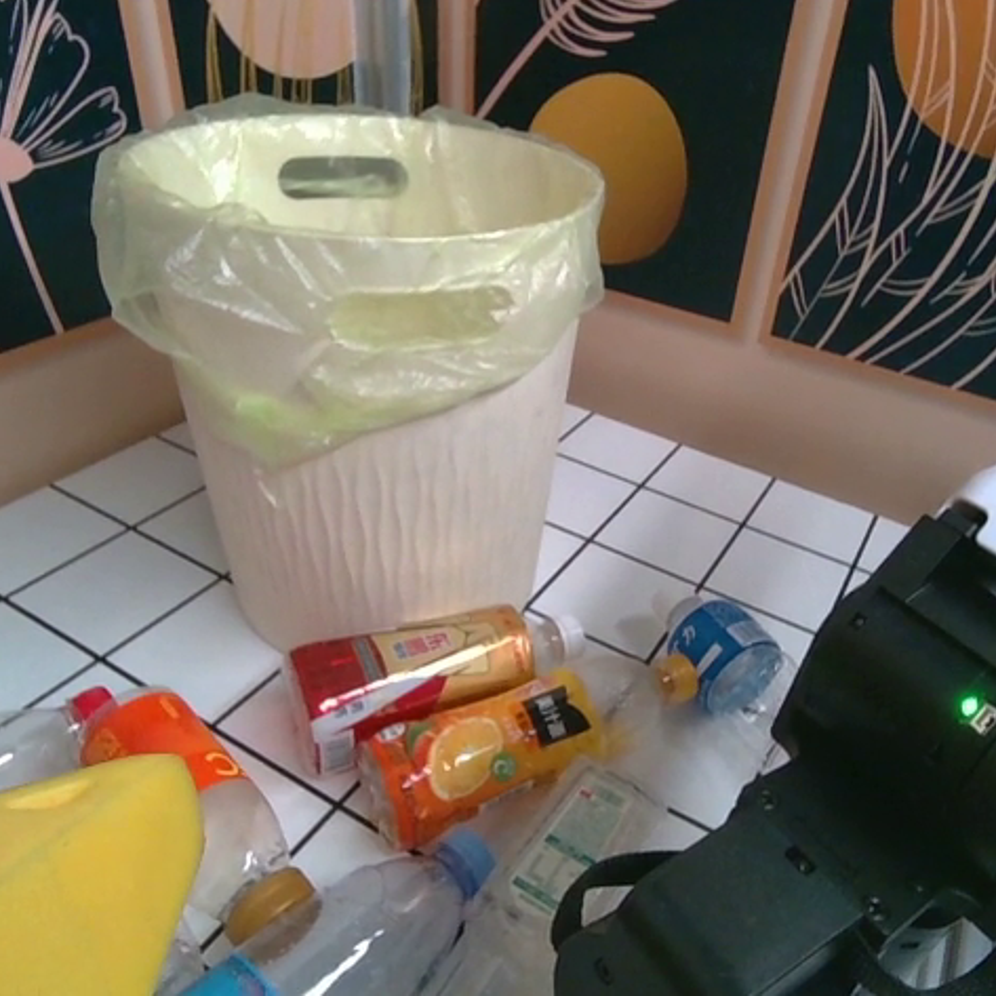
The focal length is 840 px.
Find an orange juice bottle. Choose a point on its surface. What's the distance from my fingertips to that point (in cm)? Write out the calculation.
Where the fingertips would meet: pixel (608, 798), depth ≈ 9.4 cm
Orange juice bottle: pixel (428, 773), depth ≈ 42.6 cm
Ahead = object depth - fingertip depth = 42.6 - 9.4 = 33.2 cm
Right of the fingertips ≈ -8.7 cm
Down from the fingertips ≈ 10.9 cm
Straight-line distance = √(ahead² + right² + down²) = √(33.2² + (-8.7)² + 10.9²) = 36.0 cm
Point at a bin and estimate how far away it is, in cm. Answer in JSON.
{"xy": [363, 285], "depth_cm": 37.9}
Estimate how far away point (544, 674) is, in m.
0.52
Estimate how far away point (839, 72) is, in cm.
68.2
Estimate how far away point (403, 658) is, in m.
0.48
